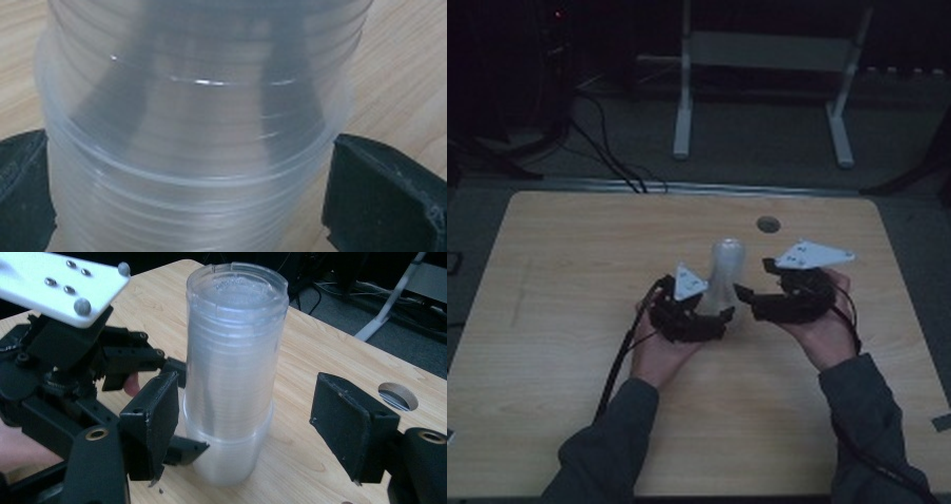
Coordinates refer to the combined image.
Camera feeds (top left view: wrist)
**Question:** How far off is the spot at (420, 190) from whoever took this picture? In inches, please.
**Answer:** I'd say 3.2 in.

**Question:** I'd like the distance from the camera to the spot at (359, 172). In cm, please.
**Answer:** It's roughly 9.6 cm from the lens.

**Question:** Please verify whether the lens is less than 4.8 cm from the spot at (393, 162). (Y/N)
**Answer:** N

